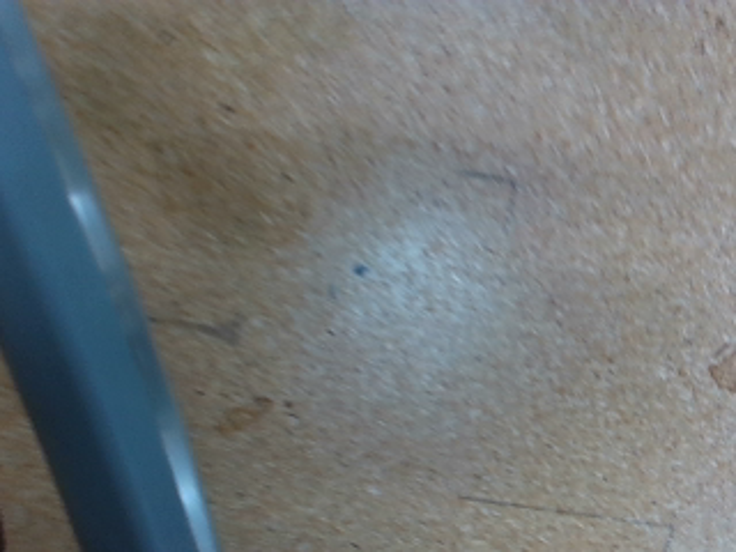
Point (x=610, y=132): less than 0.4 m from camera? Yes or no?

yes

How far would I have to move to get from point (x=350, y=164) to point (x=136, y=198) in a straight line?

0.061 m

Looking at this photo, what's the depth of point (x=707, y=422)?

0.224 m

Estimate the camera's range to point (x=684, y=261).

0.207 m

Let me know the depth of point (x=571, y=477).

0.229 m

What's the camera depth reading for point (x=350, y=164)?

0.197 m

